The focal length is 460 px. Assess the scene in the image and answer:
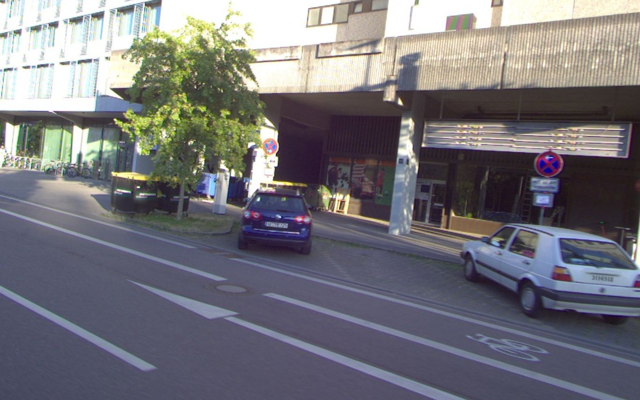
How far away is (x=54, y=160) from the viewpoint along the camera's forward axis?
1510 inches

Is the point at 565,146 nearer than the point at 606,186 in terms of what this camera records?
Yes

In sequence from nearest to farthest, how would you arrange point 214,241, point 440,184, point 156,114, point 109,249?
point 109,249, point 214,241, point 156,114, point 440,184

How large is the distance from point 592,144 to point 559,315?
7.97 m

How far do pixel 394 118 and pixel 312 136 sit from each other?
28.4ft

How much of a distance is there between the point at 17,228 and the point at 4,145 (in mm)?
36809

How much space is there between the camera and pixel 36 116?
122 ft

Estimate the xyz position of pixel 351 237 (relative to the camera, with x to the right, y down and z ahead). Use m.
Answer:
(1.01, 1.16, 14.95)

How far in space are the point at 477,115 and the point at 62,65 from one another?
27.9 meters

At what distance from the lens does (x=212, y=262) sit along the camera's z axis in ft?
29.5

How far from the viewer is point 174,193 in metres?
15.1

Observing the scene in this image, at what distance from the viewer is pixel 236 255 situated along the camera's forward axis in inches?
415

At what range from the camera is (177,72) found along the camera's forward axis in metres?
13.6

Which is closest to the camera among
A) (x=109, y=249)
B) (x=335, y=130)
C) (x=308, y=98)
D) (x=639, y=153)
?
(x=109, y=249)

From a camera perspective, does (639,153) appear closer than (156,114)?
No

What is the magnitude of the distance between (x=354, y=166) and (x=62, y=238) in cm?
1709

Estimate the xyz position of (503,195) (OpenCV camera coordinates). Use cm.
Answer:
(1156, -32, 2937)

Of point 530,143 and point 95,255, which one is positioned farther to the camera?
point 530,143

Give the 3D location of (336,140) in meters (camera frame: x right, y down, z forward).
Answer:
(0.93, -3.15, 25.20)

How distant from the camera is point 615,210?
18052 millimetres

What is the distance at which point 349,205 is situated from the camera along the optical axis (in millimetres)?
24634

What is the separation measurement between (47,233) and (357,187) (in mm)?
16807

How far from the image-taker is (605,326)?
7638mm
